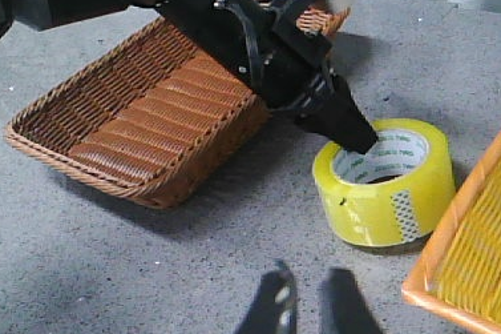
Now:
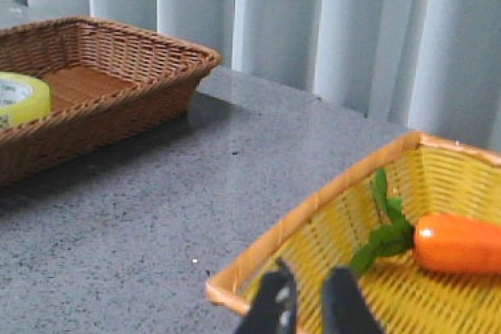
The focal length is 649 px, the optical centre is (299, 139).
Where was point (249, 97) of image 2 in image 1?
[385, 25]
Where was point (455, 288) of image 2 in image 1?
out of view
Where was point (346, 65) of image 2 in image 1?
out of view
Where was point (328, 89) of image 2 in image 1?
out of view
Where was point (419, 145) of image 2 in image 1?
out of view
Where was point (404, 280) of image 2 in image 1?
out of view
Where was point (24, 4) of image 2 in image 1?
out of view
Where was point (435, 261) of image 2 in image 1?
out of view
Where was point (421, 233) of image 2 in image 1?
out of view
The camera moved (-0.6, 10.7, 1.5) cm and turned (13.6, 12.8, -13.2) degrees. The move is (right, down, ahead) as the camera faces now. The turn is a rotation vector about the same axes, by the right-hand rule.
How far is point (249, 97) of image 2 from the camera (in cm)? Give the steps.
In image 1: (385, 25)
Lens distortion: small
Without the rotation = (385, 25) rotated by (-13.6, -12.8, 13.2) degrees = (245, 185)
Disparity in y = 185 - 97 = 88 px
Pixels from centre = 185 - 139 = 46 px
Depth = (focal length × move down - pixels from centre × move ahead) / disparity = (649 × 10.7 - 46 × 1.5) / 88 = (6944.3 - 69) / 88 = 6875.3 / 88 = 78.1 cm
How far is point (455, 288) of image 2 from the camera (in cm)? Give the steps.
In image 1: out of view, so can't triangulate
Estimated depth ≈ 46.8 cm
